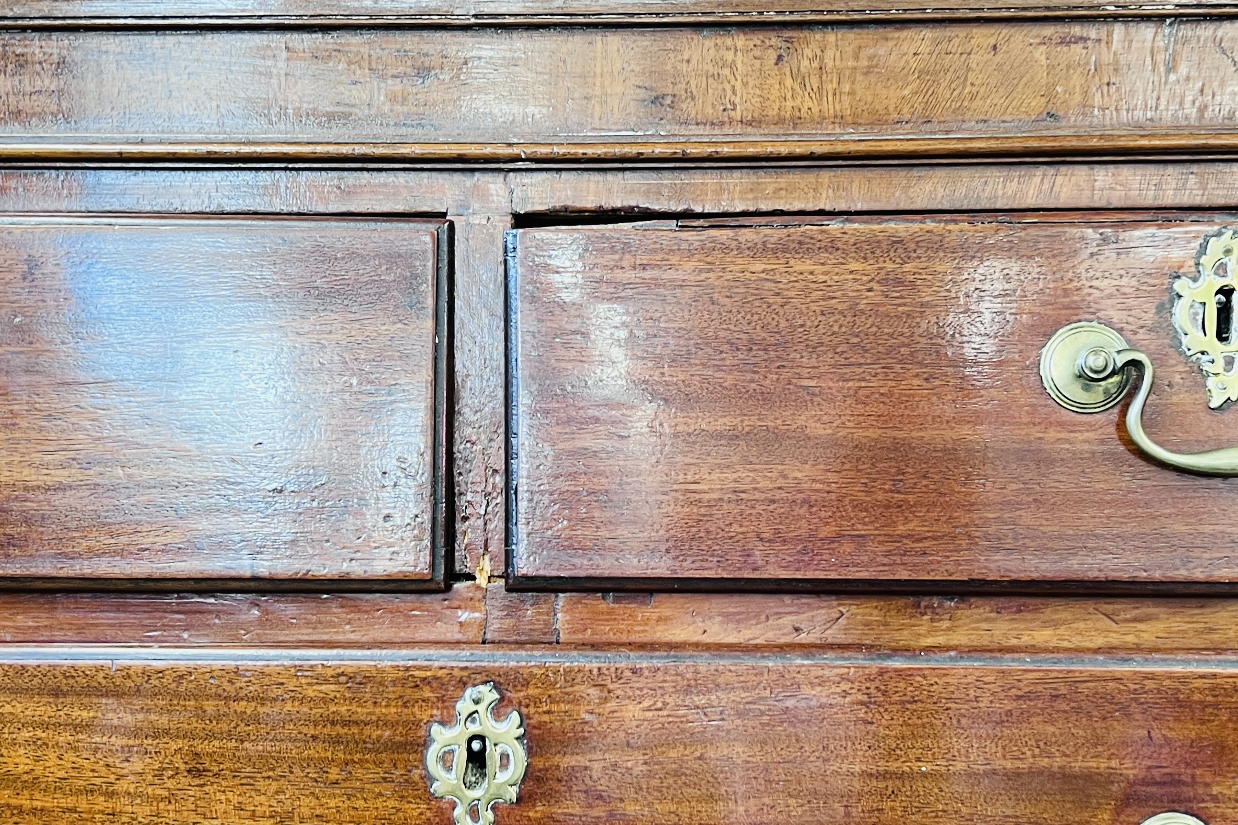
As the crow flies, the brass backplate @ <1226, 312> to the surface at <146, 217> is 39.1 centimeters.
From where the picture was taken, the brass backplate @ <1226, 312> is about 52.6 centimeters away.
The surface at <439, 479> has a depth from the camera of 54.0 centimeters.
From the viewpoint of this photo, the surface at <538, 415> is 53.7 centimeters away.
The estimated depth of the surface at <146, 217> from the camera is 54.9 centimeters.
